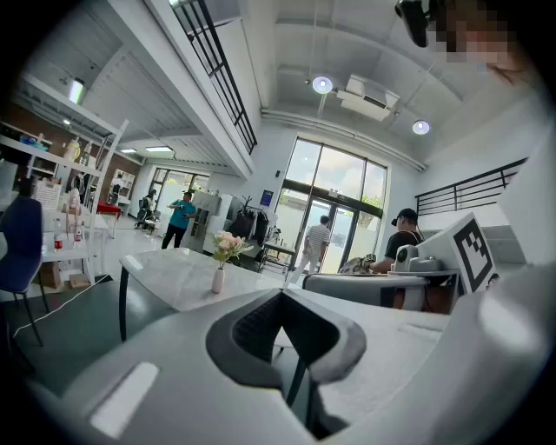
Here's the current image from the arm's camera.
The estimated depth of the vase near (x=218, y=281) from the camera is 58 cm.
The distance between the lens and the spot at pixel (x=179, y=180) is 421 cm.
Measured in 3D, the distance from the spot at pixel (x=179, y=180) to the vase near (x=218, y=281) is 546 cm.
Going straight from the spot at pixel (x=252, y=121) to the spot at pixel (x=165, y=203) covers 435 cm.
The spot at pixel (x=183, y=179) has a depth from the camera of 420 cm.
The distance between the lens and the spot at pixel (x=238, y=114) is 254 cm.
